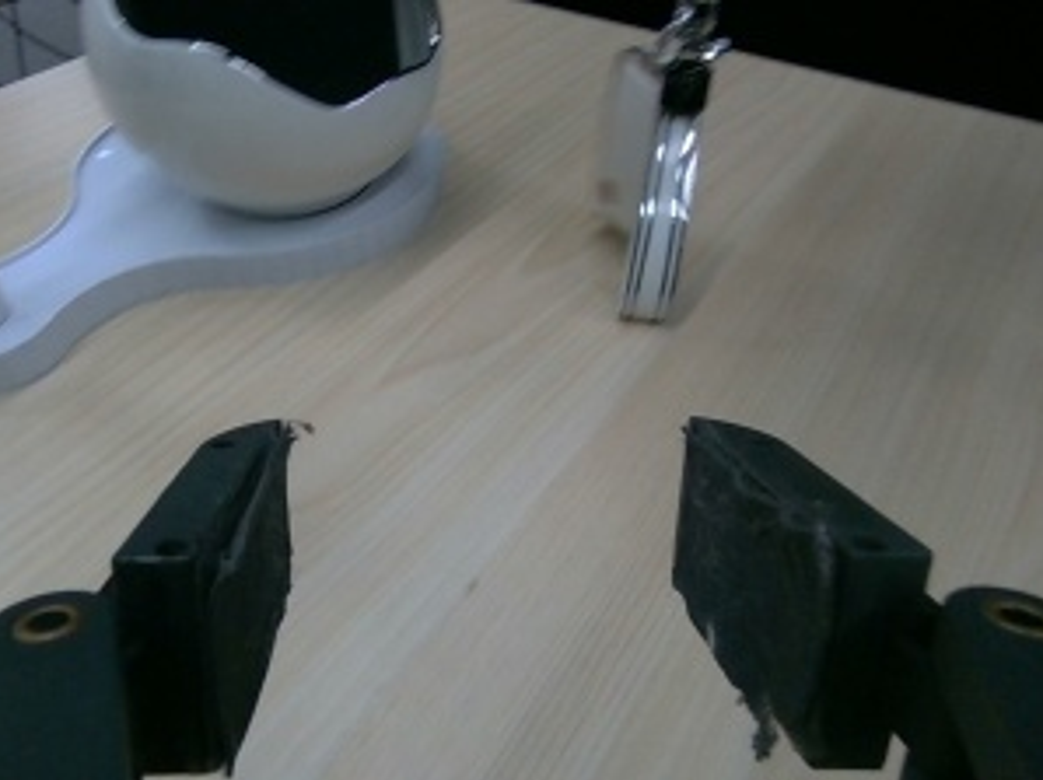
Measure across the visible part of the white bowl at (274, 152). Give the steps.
True size: about 11.7 cm
Edge pixels: (106, 106), (428, 106)
Size in pixels = 428 - 106 = 322 px
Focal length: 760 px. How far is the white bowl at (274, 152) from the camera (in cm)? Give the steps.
Distance from the camera = focal length * true size / size in pixels = 760 * 11.7 / 322 = 27.6 cm
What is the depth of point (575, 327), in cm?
28.6
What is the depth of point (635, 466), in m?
0.239
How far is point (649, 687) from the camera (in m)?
0.190
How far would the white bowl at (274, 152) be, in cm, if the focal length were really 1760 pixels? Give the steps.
Distance from the camera = focal length * true size / size in pixels = 1760 * 11.7 / 322 = 64.0 cm
